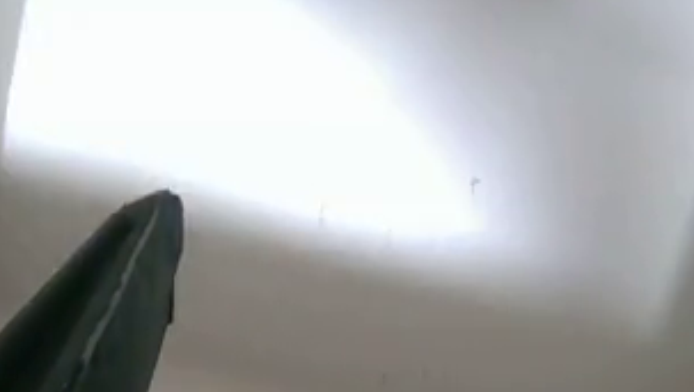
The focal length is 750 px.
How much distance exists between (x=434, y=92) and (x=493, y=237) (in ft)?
0.227

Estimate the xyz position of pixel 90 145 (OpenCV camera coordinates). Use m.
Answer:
(-0.115, -0.022, 0.354)

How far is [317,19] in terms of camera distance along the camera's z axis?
1.090 feet

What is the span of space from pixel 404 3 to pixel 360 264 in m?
0.116

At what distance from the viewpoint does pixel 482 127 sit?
1.079 ft

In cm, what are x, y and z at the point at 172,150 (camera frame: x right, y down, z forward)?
(-7.7, -2.0, 34.8)

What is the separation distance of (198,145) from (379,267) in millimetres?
98

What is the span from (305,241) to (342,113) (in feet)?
0.196

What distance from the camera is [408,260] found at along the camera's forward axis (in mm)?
339

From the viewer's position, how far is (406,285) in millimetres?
340

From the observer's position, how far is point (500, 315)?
0.336 meters

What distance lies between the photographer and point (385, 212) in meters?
0.339

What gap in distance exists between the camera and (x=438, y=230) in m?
0.336

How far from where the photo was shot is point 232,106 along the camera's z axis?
0.342 metres

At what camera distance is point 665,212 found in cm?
31.7

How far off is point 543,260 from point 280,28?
154 millimetres

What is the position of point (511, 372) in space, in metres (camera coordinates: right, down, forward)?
(0.076, 0.082, 0.339)

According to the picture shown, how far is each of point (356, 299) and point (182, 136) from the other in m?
0.107
